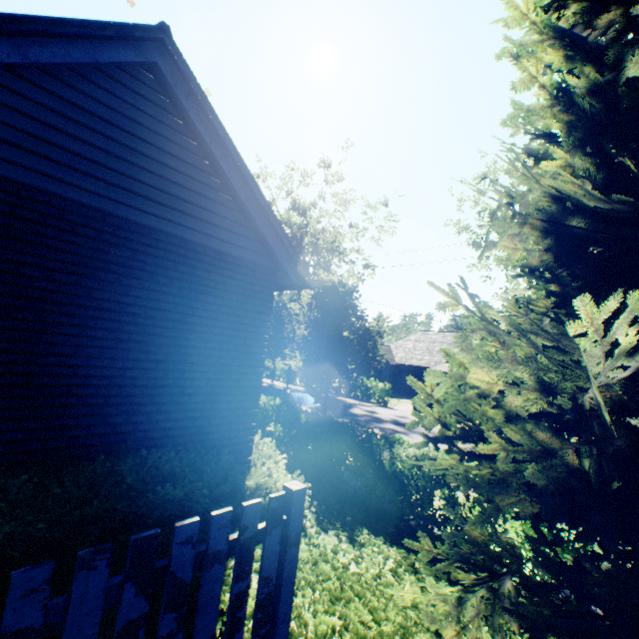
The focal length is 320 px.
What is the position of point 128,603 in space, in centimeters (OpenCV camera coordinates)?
(-90, 133, 150)

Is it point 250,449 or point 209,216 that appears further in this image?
point 250,449

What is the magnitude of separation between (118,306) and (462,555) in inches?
209

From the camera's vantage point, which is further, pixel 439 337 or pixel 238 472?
pixel 439 337

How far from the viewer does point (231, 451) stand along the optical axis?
523cm

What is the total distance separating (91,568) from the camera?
1390mm

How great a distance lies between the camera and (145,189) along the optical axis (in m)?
4.23

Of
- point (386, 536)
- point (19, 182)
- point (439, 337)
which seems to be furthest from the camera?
point (439, 337)

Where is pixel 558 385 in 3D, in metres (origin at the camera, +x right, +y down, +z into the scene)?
(1.84, 0.51, 2.45)

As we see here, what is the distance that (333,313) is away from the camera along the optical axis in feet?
43.5

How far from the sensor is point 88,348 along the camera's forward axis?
3.82m

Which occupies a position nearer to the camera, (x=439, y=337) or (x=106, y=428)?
(x=106, y=428)

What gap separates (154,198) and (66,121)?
112 cm

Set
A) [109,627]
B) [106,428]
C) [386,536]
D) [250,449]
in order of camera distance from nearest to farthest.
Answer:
[109,627] → [106,428] → [250,449] → [386,536]

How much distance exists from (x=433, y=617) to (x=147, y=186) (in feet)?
19.3

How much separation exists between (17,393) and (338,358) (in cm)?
984

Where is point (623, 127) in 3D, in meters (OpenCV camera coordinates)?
(3.30, -2.09, 3.47)

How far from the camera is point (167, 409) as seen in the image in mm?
4492

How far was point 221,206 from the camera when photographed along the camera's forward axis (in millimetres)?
5023

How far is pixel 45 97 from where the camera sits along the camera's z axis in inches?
138

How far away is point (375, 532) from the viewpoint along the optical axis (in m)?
6.02

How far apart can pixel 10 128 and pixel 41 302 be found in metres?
1.81

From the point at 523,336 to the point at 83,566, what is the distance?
10.3ft
